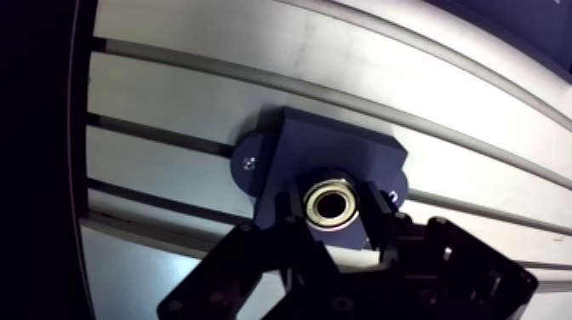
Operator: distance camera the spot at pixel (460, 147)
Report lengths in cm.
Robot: 20.4
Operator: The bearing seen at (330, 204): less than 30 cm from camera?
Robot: yes
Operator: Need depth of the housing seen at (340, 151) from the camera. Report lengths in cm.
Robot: 17.7
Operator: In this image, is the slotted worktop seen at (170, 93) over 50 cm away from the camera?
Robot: no
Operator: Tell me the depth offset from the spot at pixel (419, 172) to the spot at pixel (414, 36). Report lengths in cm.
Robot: -3.5
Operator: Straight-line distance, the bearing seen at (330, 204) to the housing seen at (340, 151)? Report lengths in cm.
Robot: 3.0
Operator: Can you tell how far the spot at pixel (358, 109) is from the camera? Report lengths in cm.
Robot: 19.6
